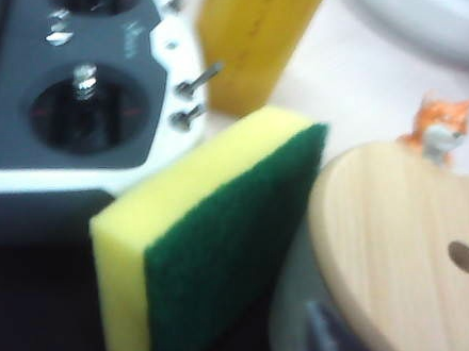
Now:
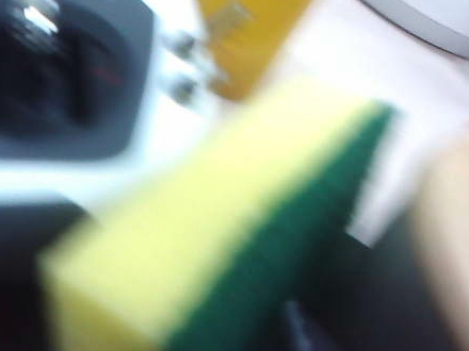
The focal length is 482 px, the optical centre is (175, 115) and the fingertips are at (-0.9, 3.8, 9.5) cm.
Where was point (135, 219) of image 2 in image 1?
[136, 197]
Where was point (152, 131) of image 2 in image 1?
[159, 147]
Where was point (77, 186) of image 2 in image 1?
[110, 182]
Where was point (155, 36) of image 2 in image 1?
[166, 86]
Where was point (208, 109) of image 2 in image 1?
[198, 130]
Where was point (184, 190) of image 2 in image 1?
[166, 181]
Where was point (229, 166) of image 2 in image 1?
[196, 166]
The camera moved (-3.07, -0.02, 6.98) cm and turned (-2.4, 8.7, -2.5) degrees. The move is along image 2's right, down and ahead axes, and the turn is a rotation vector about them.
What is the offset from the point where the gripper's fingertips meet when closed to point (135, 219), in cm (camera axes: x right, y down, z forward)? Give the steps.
In image 1: (136, 197)
Lens distortion: small
Without the rotation = (136, 197) rotated by (2.4, -8.7, 2.5) degrees = (58, 175)
Parallax in x = 58 − 135 = -77 px
Pixels from centre = 58 − 175 = -117 px
Depth = (focal length × move right − pixels from centre × move ahead) ÷ parallax = (482 × (-3.07) − (-117) × 6.98) ÷ (-77) = (-1479.74 − (-816.66)) ÷ (-77) = -663.08 ÷ (-77) = 8.6 cm
Right of the camera = (x − centre x) × depth ÷ focal length = (135 − 175) × 8.6 ÷ 482 = -0.7 cm
Down from the camera = (y − centre y) × depth ÷ focal length = (219 − 115) × 8.6 ÷ 482 = 1.9 cm
Offset = (right, down, depth) − fingertips = (-0.7, 1.9, 8.6) − (-0.9, 3.8, 9.5) = (0.2, -1.9, -0.9) cm
Between the fingers? no
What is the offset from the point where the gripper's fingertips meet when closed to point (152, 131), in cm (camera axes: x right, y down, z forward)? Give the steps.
In image 1: (159, 147)
Lens distortion: small
Without the rotation = (159, 147) rotated by (2.4, -8.7, 2.5) degrees = (84, 125)
Parallax in x = 84 − 152 = -68 px
Pixels from centre = 84 − 175 = -91 px
Depth = (focal length × move right − pixels from centre × move ahead) ÷ parallax = (482 × (-3.07) − (-91) × 6.98) ÷ (-68) = (-1479.74 − (-635.18)) ÷ (-68) = -844.56 ÷ (-68) = 12.4 cm
Right of the camera = (x − centre x) × depth ÷ focal length = (152 − 175) × 12.4 ÷ 482 = -0.6 cm
Down from the camera = (y − centre y) × depth ÷ focal length = (131 − 115) × 12.4 ÷ 482 = 0.4 cm
Offset = (right, down, depth) − fingertips = (-0.6, 0.4, 12.4) − (-0.9, 3.8, 9.5) = (0.3, -3.4, 2.9) cm
Between the fingers? no
